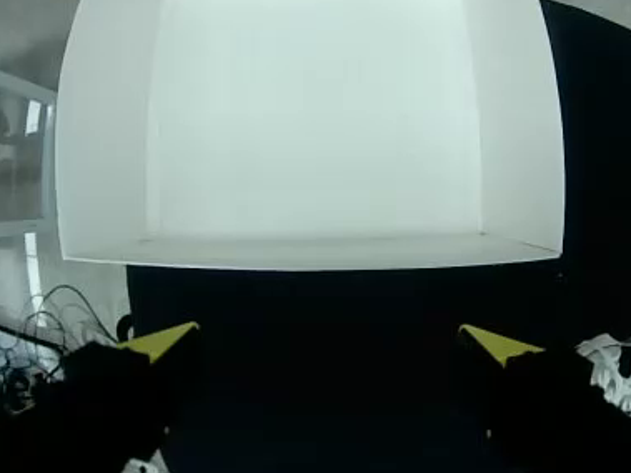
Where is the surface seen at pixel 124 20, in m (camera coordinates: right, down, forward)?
(-0.202, -0.218, 0.272)

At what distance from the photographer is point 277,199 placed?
0.352 m

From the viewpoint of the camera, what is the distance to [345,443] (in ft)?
1.258

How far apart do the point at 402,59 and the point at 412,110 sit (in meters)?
0.059

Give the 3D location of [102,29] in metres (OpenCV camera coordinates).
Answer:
(-0.204, -0.190, 0.242)

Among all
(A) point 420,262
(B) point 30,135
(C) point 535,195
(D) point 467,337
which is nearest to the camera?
(D) point 467,337

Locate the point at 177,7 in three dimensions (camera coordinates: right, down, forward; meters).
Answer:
(-0.170, -0.271, 0.333)

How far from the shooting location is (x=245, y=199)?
0.353 meters

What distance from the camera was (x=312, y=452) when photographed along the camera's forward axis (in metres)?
0.387

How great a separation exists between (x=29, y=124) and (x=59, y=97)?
156.5 centimetres

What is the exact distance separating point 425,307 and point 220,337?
0.745 ft

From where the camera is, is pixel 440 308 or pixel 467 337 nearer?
pixel 467 337

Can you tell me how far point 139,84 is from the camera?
1.060ft

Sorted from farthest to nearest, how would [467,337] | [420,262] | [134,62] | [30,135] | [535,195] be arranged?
[30,135]
[134,62]
[535,195]
[420,262]
[467,337]

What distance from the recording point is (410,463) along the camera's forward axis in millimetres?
384

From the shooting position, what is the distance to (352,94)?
337 mm

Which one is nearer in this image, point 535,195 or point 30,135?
point 535,195

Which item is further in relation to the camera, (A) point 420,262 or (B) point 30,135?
(B) point 30,135

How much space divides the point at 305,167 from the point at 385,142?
0.279ft

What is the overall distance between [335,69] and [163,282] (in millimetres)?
299

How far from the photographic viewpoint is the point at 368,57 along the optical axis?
33.1cm

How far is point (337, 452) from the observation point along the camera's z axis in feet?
1.265

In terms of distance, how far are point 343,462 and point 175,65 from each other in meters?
0.524
